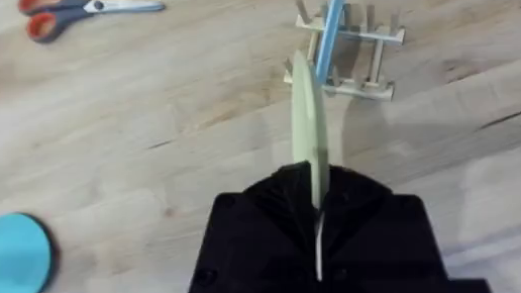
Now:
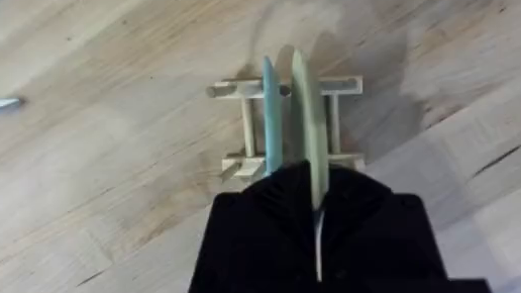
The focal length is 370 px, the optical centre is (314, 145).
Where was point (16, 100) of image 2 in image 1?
[160, 4]
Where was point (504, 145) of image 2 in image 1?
[509, 109]
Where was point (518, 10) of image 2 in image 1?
out of view
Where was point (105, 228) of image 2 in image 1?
[184, 108]
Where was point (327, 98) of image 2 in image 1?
[375, 43]
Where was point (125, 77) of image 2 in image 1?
[237, 4]
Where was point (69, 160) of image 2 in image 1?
[178, 53]
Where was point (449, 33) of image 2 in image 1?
[477, 16]
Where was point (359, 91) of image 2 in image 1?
[400, 40]
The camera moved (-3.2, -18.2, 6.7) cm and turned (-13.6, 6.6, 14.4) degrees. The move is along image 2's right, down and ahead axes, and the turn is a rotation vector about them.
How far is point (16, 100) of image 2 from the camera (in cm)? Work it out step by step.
Match in image 1: (160, 4)
Lens distortion: small
Corrected for the turn = (160, 4) rotated by (13.6, -6.6, -14.4) degrees = (35, -62)
Parallax in y = -62 − 100 = -162 px
Pixels from centre = -62 − 145 = -207 px
Depth = (focal length × move down − pixels from centre × move ahead) ÷ parallax = (370 × (-18.2) − (-207) × 6.7) ÷ (-162) = (-6734 − (-1386.9)) ÷ (-162) = -5347.1 ÷ (-162) = 33.0 cm
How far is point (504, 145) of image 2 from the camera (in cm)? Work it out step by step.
Match in image 1: (509, 109)
Lens distortion: small
Corrected for the turn = (509, 109) rotated by (13.6, -6.6, -14.4) degrees = (443, -22)
Parallax in y = -22 − 145 = -167 px
Pixels from centre = -22 − 145 = -167 px
Depth = (focal length × move down − pixels from centre × move ahead) ÷ parallax = (370 × (-18.2) − (-167) × 6.7) ÷ (-167) = (-6734 − (-1118.9)) ÷ (-167) = -5615.1 ÷ (-167) = 33.6 cm
